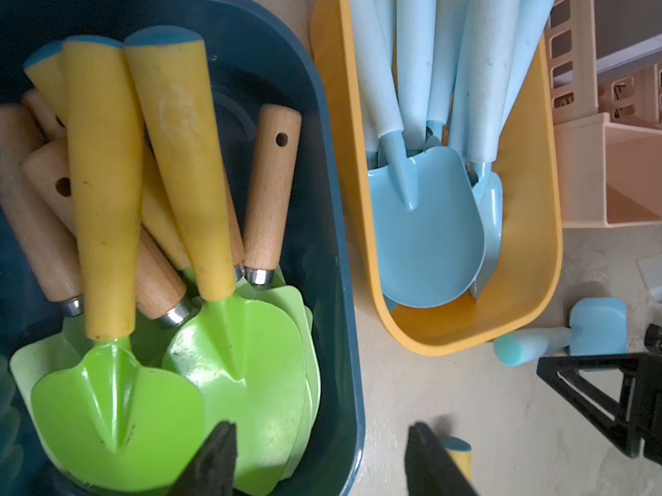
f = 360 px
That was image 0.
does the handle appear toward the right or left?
left
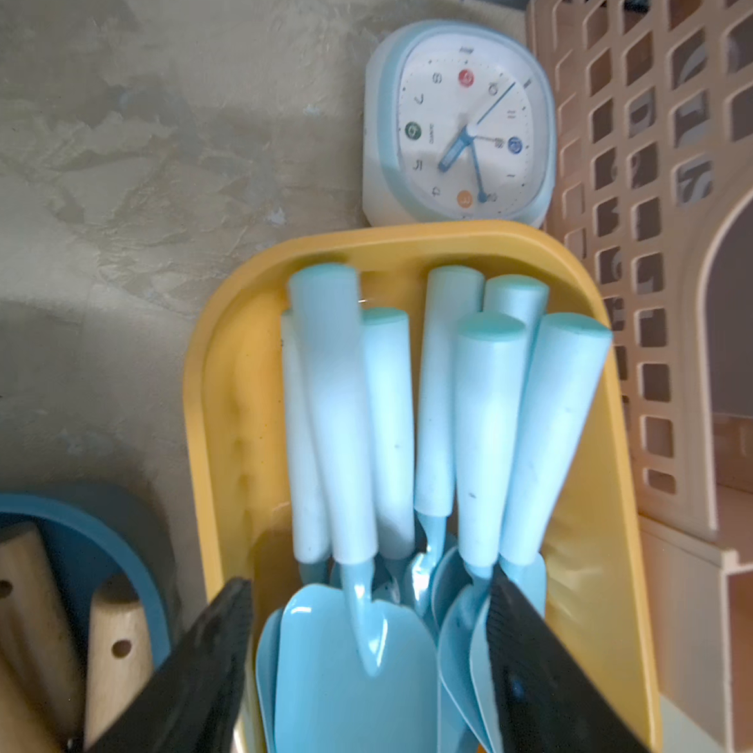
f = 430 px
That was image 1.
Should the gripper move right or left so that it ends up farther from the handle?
left
